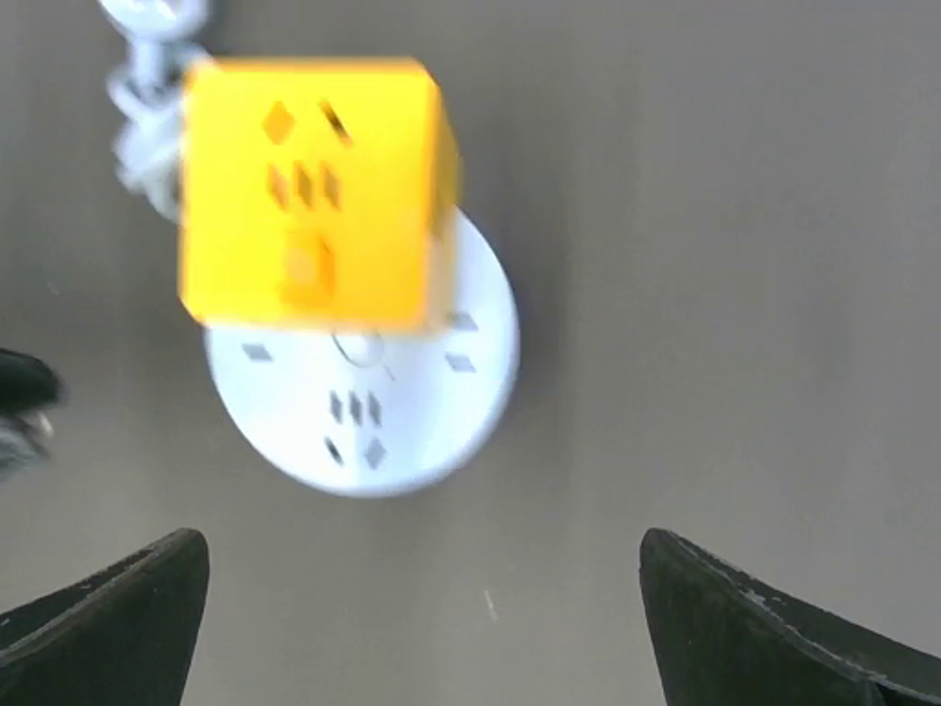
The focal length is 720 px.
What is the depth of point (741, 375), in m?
0.248
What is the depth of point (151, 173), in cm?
21.1
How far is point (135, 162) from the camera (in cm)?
21.4
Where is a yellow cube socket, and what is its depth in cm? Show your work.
Pixel: (320, 162)
Endpoints: (316, 326), (325, 62)
Span in the image = sqrt((325 - 316)^2 + (326 - 62)^2) = 264 px
True span: about 6.0 cm
Depth = focal length * true span / span in the image = 720 * 6.0 / 264 = 16.4 cm
